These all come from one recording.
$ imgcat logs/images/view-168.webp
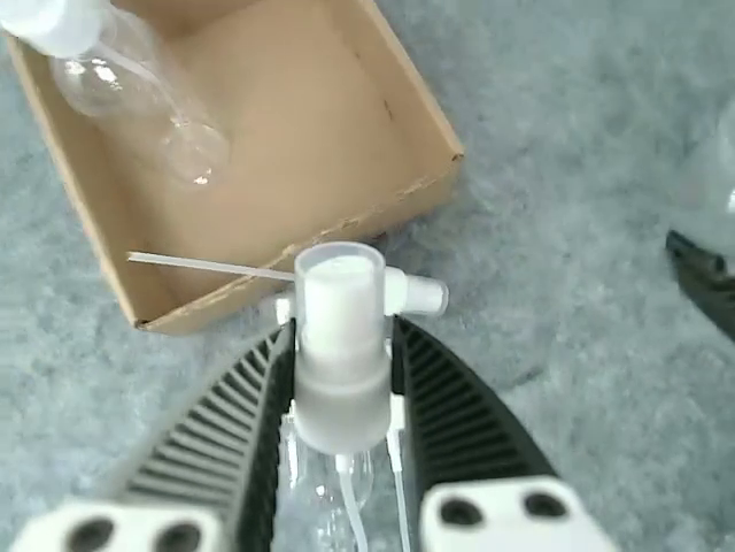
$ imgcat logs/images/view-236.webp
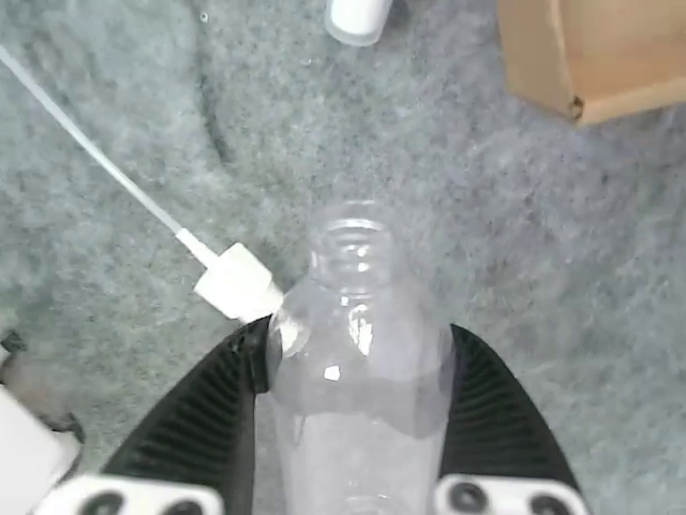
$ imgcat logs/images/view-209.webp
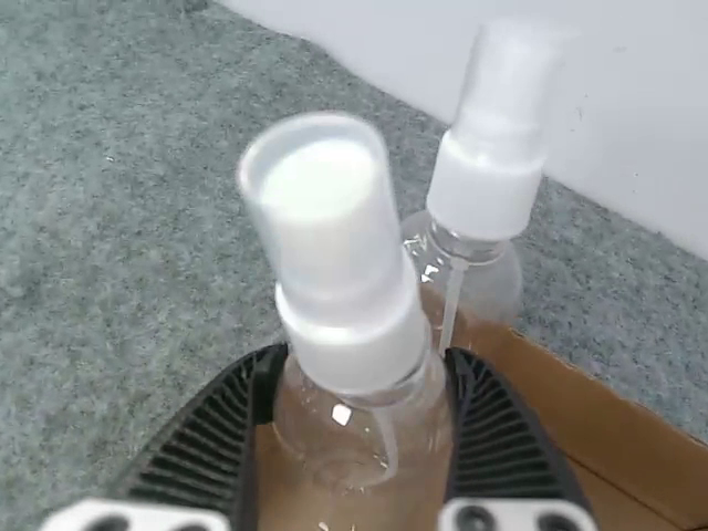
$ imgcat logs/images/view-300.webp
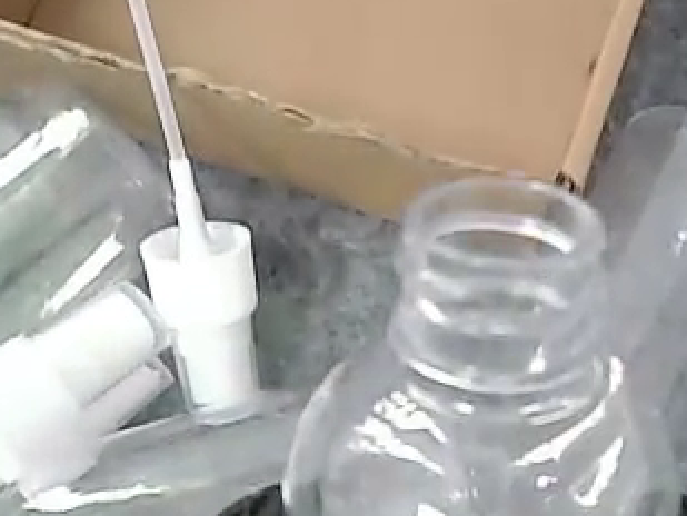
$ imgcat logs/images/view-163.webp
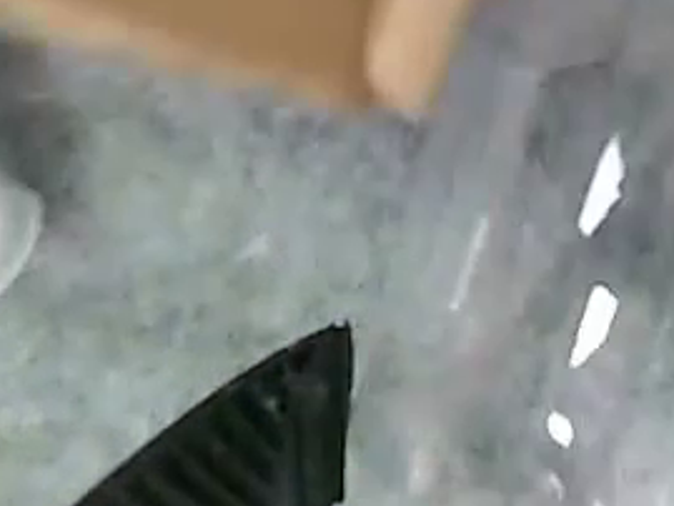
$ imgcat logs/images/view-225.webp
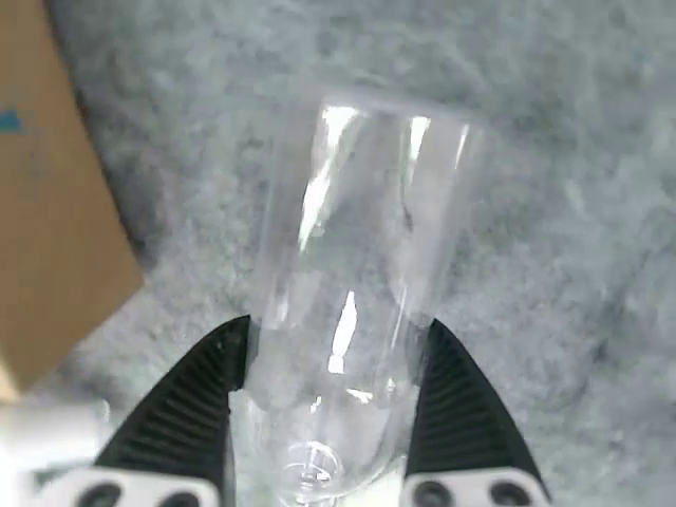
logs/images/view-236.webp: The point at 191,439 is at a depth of 89 mm.
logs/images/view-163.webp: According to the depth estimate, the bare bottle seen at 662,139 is 136 mm from the camera.
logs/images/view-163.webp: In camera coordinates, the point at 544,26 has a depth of 134 mm.
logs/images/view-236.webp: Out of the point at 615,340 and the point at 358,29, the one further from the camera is the point at 615,340.
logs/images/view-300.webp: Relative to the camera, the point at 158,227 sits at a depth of 247 mm.
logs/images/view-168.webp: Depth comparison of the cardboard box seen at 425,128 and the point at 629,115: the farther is the point at 629,115.
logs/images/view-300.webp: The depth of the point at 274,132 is 223 mm.
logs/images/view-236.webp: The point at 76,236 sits 180 mm from the camera.
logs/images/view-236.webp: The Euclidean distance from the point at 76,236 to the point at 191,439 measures 124 mm.
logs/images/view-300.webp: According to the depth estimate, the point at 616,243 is 246 mm from the camera.
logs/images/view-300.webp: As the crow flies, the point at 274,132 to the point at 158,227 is 42 mm.
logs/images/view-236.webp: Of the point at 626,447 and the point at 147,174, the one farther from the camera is the point at 626,447.
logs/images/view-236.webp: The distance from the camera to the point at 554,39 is 109 mm.
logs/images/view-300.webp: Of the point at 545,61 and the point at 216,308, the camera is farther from the point at 545,61.
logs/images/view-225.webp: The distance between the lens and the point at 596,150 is 122 mm.
